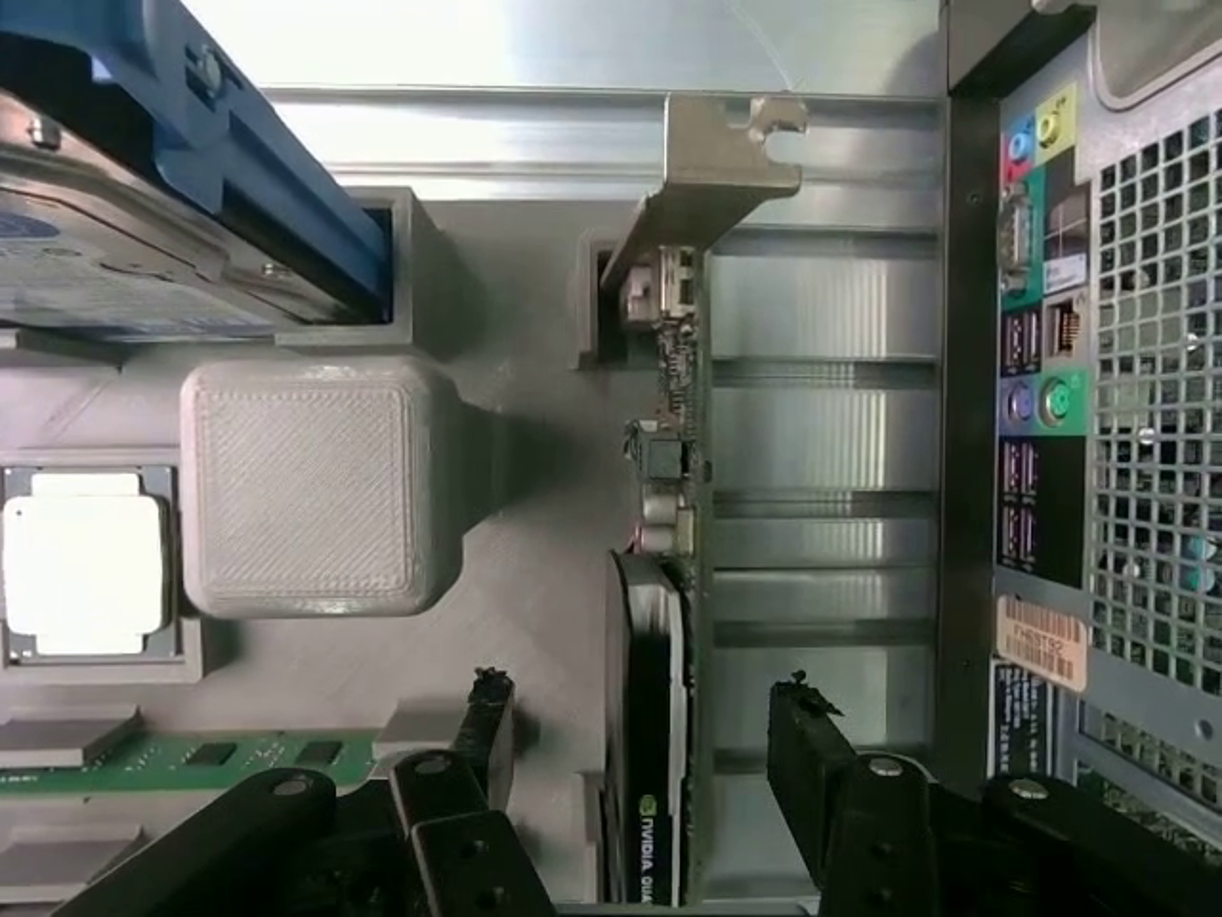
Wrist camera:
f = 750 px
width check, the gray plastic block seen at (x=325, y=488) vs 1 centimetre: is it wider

Yes.

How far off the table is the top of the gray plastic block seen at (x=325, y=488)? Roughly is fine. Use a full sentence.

Measured up from the table, the highest point of the gray plastic block seen at (x=325, y=488) is at 14 centimetres.

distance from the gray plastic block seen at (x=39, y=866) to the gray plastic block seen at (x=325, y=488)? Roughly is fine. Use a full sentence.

Going straight from the gray plastic block seen at (x=39, y=866) to the gray plastic block seen at (x=325, y=488) covers 21 centimetres.

